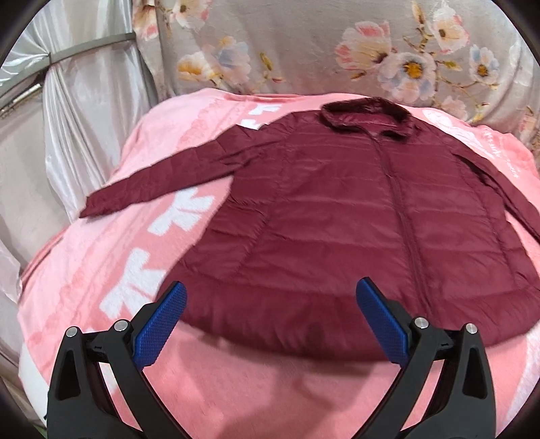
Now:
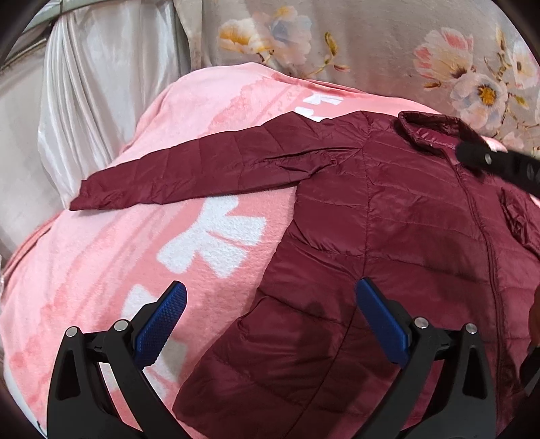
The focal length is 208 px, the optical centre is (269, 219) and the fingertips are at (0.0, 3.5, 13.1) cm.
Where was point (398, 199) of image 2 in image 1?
[306, 167]
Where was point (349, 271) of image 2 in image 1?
[261, 212]
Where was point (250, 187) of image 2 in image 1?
[204, 179]
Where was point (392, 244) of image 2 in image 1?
[294, 193]
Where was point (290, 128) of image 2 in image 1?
[232, 136]
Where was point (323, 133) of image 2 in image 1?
[256, 136]
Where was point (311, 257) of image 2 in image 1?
[237, 208]
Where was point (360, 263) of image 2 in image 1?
[269, 207]
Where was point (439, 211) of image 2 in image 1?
[342, 168]
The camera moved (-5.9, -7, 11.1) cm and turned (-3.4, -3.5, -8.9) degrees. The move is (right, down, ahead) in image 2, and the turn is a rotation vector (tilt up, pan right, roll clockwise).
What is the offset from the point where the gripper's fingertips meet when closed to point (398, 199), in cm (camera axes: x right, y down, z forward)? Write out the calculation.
Match in image 1: (306, 167)
Lens distortion: too large to triangulate
Estimated depth ≈ 21.3 cm
Right of the camera ≈ 15.3 cm
Down from the camera ≈ -2.4 cm
From the fingertips = (right, down, depth) - fingertips = (15.3, -2.4, 21.3) - (0.0, 3.5, 13.1) = (15.3, -5.9, 8.2) cm
Between the fingers? no
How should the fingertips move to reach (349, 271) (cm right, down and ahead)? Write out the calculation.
Match in image 1: (261, 212)
Lens distortion: too large to triangulate
Estimated depth ≈ 16.1 cm
Right of the camera ≈ 6.7 cm
Down from the camera ≈ 4.3 cm
From the fingertips = (right, down, depth) - fingertips = (6.7, 4.3, 16.1) - (0.0, 3.5, 13.1) = (6.7, 0.8, 3.0) cm
Between the fingers? no
